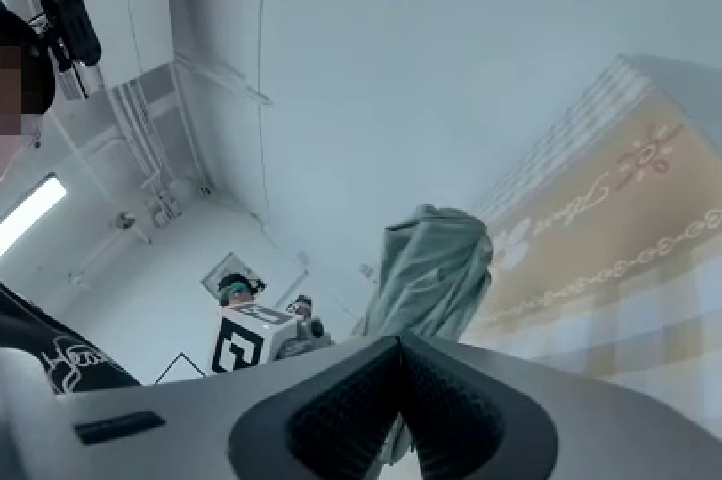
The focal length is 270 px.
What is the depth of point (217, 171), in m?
2.070
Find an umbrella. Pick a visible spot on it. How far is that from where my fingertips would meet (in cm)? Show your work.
Where the fingertips would meet: at (383, 328), depth ≈ 10.7 cm
Umbrella: at (429, 269), depth ≈ 18.8 cm
Forward = object depth − fingertip depth = 18.8 − 10.7 = 8.1 cm
Right of the fingertips ≈ 2.8 cm
Down from the fingertips ≈ -0.5 cm
Distance = √(forward² + right² + down²) = √(8.1² + 2.8² + (-0.5)²) = 8.6 cm
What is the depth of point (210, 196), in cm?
219.3
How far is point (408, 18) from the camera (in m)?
0.732
